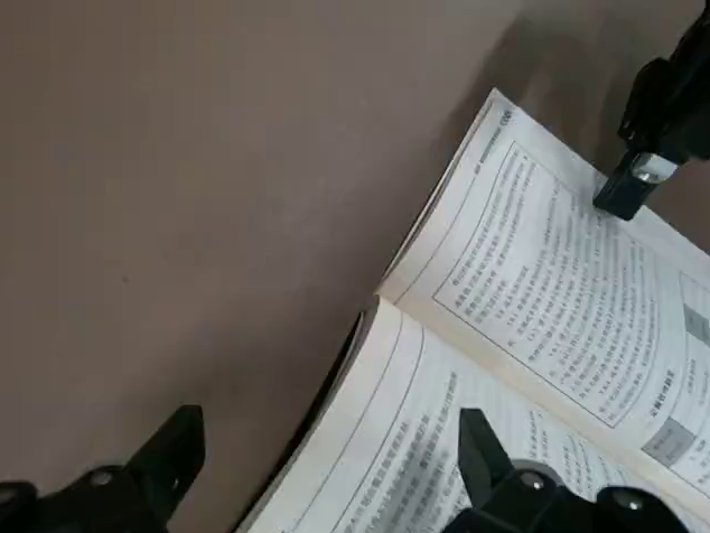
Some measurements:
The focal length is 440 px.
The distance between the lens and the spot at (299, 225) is 21 centimeters.
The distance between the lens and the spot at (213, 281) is 19 centimeters.
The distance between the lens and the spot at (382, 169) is 24 centimeters.
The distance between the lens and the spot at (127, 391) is 17 centimeters.
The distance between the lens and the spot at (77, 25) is 21 centimeters.
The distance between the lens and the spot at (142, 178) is 20 centimeters.
